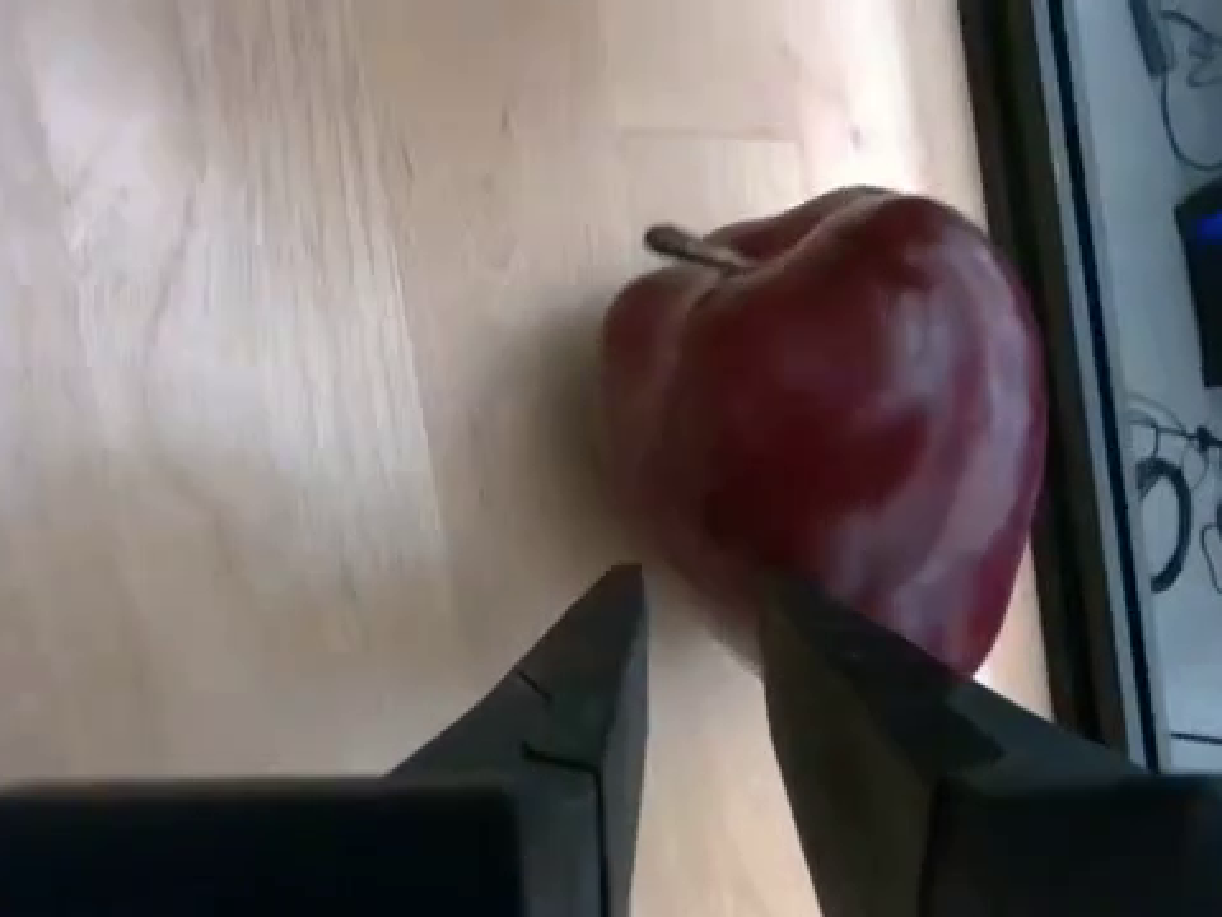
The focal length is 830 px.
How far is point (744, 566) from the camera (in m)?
0.120
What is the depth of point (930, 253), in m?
0.117
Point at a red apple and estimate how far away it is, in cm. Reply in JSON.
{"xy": [828, 385], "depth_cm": 11.2}
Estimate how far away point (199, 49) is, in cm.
12.5
